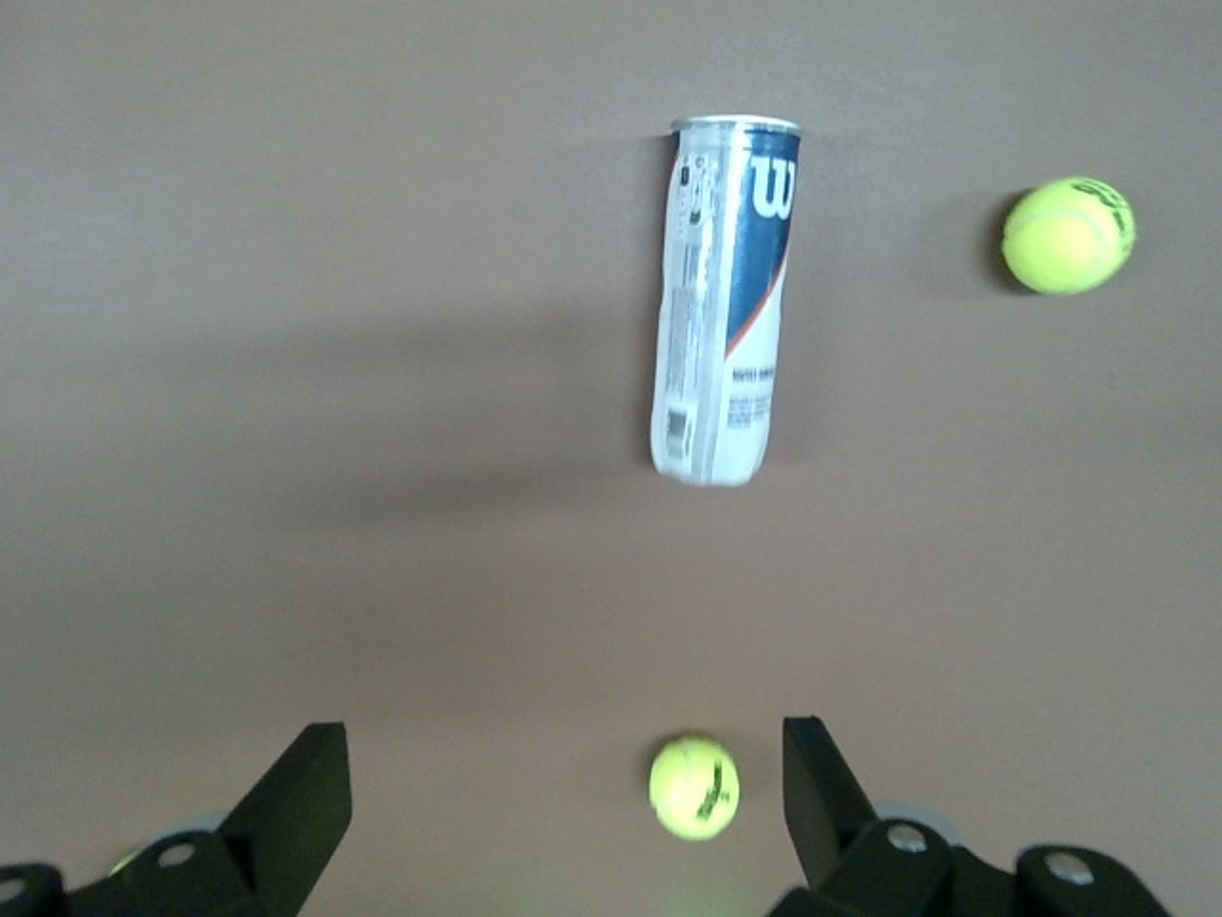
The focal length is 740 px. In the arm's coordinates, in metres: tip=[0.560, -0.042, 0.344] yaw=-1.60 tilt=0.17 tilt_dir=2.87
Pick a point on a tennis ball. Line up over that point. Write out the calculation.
Tennis ball: pixel (1072, 234)
Going straight down, the gripper lands at: (615, 402)
Error right in the image ≈ 0.262 m
Error up in the image ≈ 0.108 m
Image right, in the arm's axes = (cos(yaw), sin(yaw)) = (cos(-1.60), sin(-1.60)) = (-0.029, -1.000)
Image up, in the arm's axes = (-sin(yaw), cos(yaw)) = (1.000, -0.029)
Move = error right · image right + error up · image up = 0.262 · (-0.029, -1.000) + 0.108 · (1.000, -0.029) = (0.100, -0.265) m
Target = tip + move = (0.560, -0.042) + (0.100, -0.265) = (0.660, -0.307) m
Length of the move = √(0.100² + (-0.265)²) = 0.283 m
Lined up already (within 0.02 m)? 0.283 ≥ 0.02, so no
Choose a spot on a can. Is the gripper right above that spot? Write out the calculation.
Can: pixel (736, 161)
Going straight down, the gripper lands at: (615, 402)
Error right in the image ≈ 0.069 m
Error up in the image ≈ 0.146 m
Image right, in the arm's axes = (cos(yaw), sin(yaw)) = (cos(-1.60), sin(-1.60)) = (-0.029, -1.000)
Image up, in the arm's axes = (-sin(yaw), cos(yaw)) = (1.000, -0.029)
Move = error right · image right + error up · image up = 0.069 · (-0.029, -1.000) + 0.146 · (1.000, -0.029) = (0.144, -0.073) m
Target = tip + move = (0.560, -0.042) + (0.144, -0.073) = (0.704, -0.115) m
Length of the move = √(0.144² + (-0.073)²) = 0.161 m
Lined up (within 0.02 m)? 0.161 ≥ 0.02, so no
